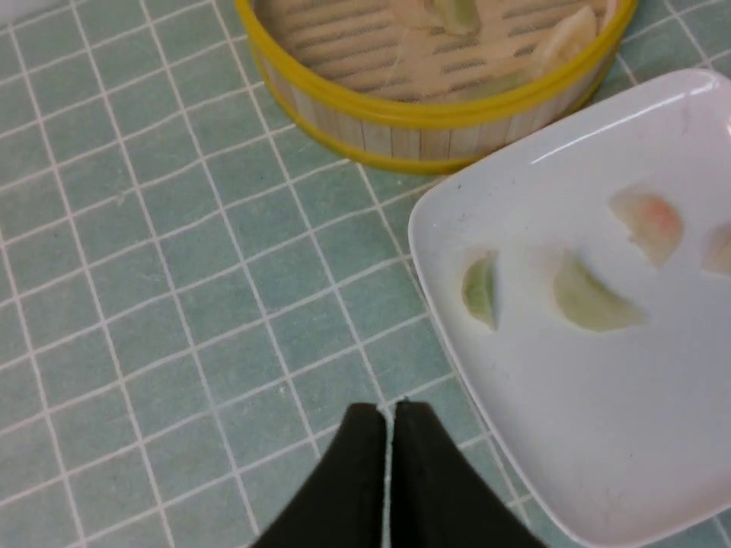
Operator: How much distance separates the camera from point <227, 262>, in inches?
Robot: Estimated at 17.4 in.
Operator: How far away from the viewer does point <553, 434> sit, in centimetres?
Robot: 39.1 cm from the camera.
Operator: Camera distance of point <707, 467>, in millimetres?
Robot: It's 383 mm away.
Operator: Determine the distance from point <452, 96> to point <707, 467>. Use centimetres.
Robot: Close to 26.6 cm.
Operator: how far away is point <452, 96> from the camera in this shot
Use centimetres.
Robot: About 43.9 cm from the camera.
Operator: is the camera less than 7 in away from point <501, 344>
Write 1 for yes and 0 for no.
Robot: 0
